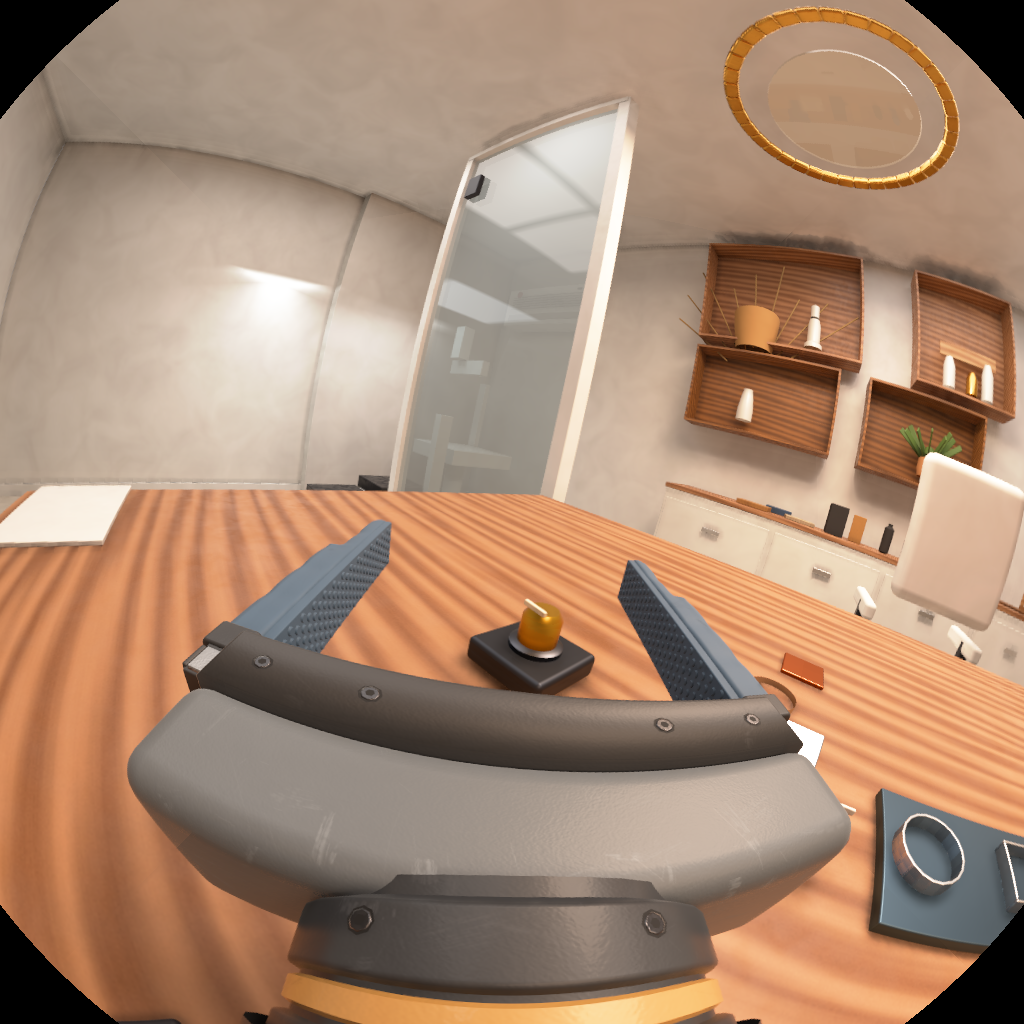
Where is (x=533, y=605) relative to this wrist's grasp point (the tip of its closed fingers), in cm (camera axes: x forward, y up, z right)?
(12.3, -5.4, 2.1)

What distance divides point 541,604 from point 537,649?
0.042 meters

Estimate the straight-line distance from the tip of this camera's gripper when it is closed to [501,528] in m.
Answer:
0.629

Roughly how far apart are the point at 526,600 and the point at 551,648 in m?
0.050

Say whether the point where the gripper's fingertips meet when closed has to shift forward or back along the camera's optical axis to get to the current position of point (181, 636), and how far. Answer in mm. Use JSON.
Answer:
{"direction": "forward", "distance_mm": 35}

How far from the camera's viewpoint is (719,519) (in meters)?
2.144

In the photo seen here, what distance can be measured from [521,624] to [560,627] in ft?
0.114

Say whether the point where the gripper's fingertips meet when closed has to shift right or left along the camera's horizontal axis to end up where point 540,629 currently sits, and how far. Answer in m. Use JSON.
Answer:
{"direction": "right", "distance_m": 0.027}

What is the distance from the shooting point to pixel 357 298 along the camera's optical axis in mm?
2987

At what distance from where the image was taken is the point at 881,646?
50.7cm

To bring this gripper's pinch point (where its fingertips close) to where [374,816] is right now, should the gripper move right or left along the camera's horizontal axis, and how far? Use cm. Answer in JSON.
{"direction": "left", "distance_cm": 1.6}

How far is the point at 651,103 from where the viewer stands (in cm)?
117.1

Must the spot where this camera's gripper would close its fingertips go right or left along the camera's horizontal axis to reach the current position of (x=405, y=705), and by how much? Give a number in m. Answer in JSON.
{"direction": "left", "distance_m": 0.017}

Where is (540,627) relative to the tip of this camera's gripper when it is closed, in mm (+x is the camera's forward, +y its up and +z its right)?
(117, -72, 27)

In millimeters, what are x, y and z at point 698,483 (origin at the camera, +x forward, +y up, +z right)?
(2804, 223, 1461)

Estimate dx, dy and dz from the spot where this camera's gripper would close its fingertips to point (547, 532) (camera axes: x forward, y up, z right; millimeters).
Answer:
(678, -20, 83)

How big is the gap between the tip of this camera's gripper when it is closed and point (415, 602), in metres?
0.264

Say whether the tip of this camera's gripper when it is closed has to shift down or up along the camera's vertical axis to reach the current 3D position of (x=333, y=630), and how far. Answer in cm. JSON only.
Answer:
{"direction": "down", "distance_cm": 1.8}

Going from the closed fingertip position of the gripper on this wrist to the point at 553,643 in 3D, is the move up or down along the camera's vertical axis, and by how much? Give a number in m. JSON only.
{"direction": "down", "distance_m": 0.090}

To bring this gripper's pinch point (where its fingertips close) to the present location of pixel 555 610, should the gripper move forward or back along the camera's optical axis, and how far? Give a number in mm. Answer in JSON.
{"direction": "forward", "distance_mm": 135}
